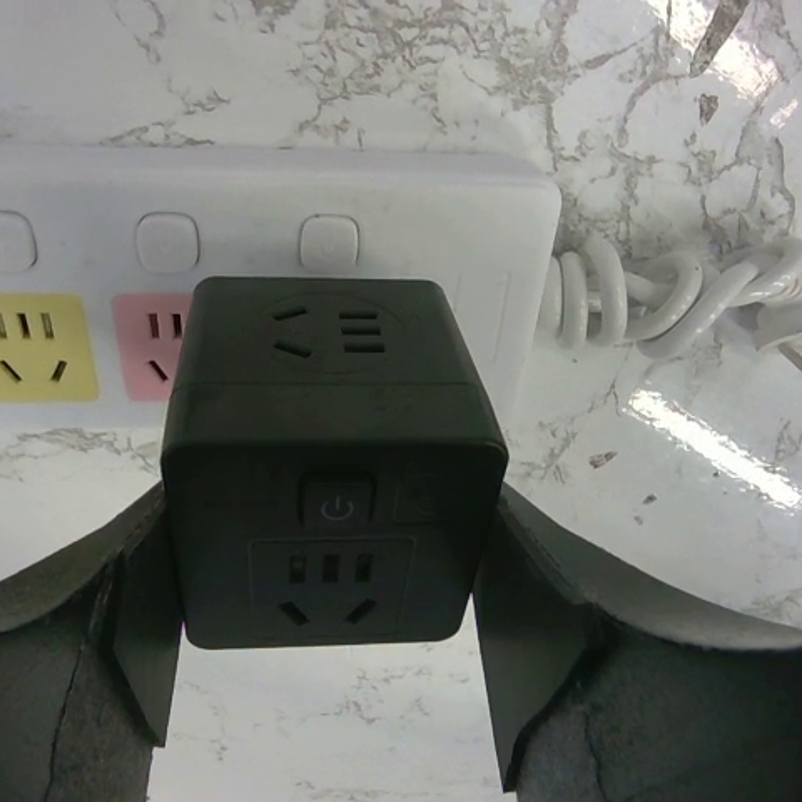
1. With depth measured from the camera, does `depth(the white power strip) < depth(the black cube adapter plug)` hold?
no
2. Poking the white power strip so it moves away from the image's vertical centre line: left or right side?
right
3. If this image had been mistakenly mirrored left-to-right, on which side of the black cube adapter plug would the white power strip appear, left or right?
right
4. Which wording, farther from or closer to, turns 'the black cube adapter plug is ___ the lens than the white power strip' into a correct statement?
closer to
